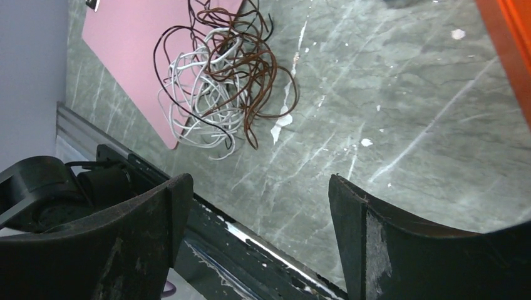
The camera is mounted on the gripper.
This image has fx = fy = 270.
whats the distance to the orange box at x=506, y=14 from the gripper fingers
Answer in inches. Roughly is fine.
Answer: Approximately 7 inches.
